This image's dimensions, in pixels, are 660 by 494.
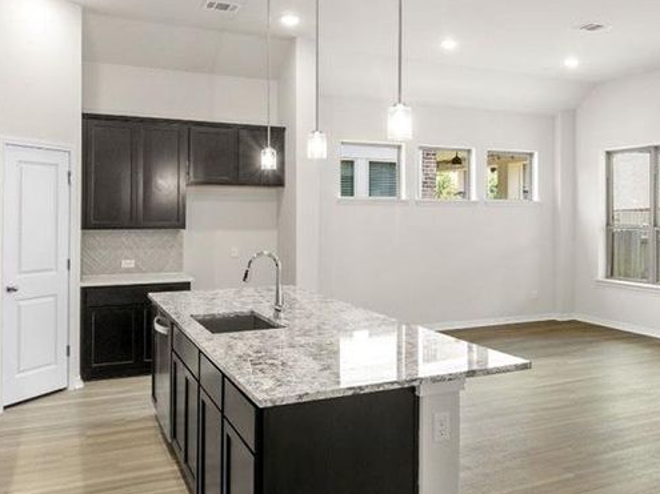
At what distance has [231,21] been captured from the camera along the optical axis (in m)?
6.21

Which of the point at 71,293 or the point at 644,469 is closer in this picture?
the point at 644,469

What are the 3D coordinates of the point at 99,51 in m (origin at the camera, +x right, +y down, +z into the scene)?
(-2.27, -1.95, 6.56)

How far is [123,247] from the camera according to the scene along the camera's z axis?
22.3ft

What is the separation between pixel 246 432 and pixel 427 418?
26.7 inches

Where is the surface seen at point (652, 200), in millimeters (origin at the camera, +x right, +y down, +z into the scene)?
(4211, -609, 7990)

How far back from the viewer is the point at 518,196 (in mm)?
9081

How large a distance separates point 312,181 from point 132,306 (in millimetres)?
2125

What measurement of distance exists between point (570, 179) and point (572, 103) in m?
1.09

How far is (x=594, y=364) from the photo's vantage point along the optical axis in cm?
641

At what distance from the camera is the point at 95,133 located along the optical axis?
21.0 feet

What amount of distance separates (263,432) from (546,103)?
770cm

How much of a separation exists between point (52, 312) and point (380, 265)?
12.6ft

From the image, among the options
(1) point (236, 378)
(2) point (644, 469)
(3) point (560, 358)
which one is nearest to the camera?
(1) point (236, 378)

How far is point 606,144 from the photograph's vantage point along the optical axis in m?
8.44

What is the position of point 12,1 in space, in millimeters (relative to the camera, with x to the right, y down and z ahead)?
(-2449, -1914, 5202)

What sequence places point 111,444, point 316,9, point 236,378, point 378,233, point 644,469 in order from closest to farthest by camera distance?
point 236,378 < point 644,469 < point 111,444 < point 316,9 < point 378,233

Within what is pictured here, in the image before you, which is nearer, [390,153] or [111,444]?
[111,444]

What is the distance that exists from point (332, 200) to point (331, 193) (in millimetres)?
83

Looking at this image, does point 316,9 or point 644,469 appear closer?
point 644,469

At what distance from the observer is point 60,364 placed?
5786 millimetres

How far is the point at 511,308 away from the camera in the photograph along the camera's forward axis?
8.87 meters

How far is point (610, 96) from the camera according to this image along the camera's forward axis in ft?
27.4
